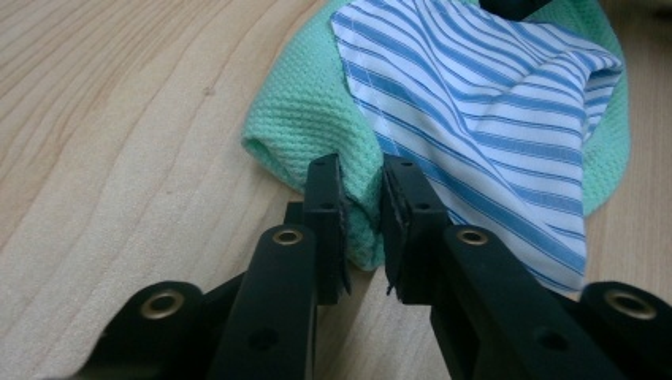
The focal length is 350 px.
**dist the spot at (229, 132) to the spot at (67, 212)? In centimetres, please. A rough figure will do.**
5 centimetres

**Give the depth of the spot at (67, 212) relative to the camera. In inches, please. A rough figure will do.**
4 inches

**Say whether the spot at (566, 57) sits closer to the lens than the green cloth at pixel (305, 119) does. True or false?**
False

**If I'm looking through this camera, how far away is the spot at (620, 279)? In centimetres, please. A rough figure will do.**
12 centimetres

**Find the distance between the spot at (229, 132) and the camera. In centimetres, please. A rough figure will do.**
12 centimetres

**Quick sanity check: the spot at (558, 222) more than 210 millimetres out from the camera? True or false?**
False

